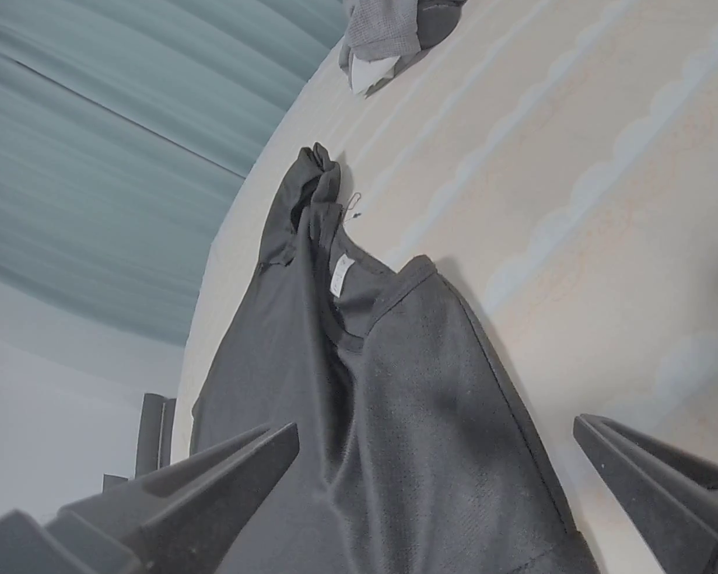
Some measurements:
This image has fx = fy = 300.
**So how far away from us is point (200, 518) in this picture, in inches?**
About 2.2in.

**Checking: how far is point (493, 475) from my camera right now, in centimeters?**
About 9.3cm.

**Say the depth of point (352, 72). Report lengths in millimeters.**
About 359mm.

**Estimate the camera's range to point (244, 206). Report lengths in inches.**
About 36.0in.

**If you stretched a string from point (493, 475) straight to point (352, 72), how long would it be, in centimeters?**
About 45.0cm.

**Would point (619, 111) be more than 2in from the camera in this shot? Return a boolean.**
True

